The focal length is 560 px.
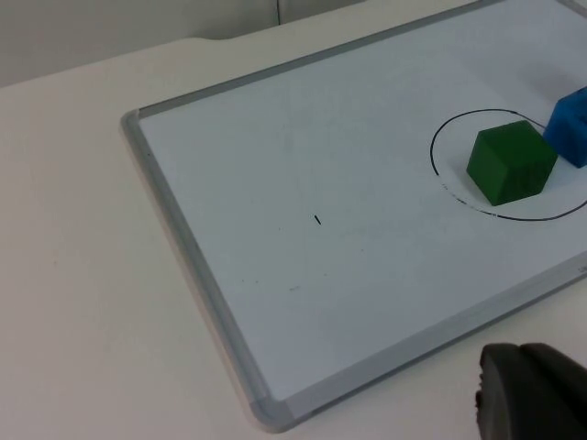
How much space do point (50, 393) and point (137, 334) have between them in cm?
7.2

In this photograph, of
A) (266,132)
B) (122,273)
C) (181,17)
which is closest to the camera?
(122,273)

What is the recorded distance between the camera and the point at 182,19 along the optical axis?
71.4 cm

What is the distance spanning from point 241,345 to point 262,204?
0.147 meters

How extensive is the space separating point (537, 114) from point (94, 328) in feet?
1.568

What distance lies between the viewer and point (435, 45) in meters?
0.684

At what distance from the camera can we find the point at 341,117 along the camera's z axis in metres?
0.602

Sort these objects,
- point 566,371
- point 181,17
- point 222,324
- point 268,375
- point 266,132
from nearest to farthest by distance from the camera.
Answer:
1. point 566,371
2. point 268,375
3. point 222,324
4. point 266,132
5. point 181,17

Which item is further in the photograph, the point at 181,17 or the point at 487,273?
the point at 181,17

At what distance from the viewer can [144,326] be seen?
445 millimetres

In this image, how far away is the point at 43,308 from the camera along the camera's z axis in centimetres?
45.9

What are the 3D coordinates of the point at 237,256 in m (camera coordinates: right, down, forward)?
(-0.052, 0.023, 0.486)

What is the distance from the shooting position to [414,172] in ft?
1.780

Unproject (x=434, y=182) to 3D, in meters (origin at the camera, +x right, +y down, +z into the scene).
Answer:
(0.130, -0.045, 0.533)

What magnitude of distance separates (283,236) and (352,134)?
153mm

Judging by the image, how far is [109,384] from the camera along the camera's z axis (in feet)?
1.357

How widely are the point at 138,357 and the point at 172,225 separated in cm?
13.3

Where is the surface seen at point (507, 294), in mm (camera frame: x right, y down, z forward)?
(168, 51, 451)

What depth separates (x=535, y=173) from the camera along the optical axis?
49.1 cm

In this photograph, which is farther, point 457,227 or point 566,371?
point 457,227

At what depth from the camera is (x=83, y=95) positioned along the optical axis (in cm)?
65.1

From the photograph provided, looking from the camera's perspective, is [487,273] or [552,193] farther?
[552,193]

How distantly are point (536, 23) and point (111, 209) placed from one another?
556mm
